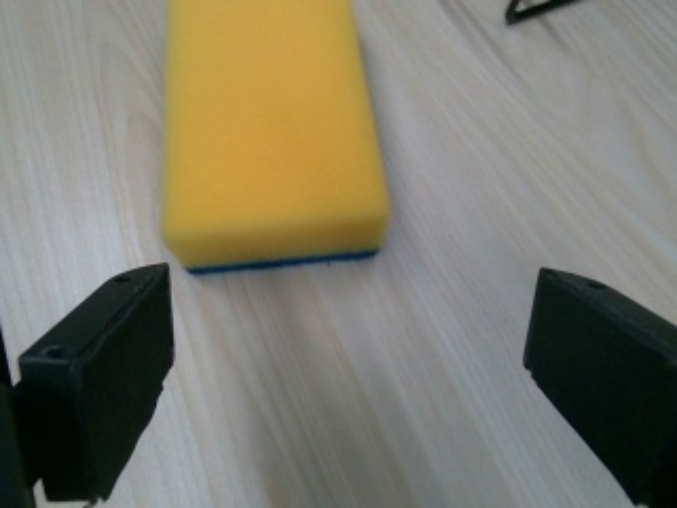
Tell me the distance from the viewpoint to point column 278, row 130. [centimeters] 14.7 centimeters
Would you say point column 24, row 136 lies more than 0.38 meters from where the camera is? No
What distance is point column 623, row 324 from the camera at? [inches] 3.0 inches
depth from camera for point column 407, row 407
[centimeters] 15.3 centimeters
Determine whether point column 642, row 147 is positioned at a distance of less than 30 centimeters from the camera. Yes
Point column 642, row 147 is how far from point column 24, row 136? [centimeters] 25.4 centimeters
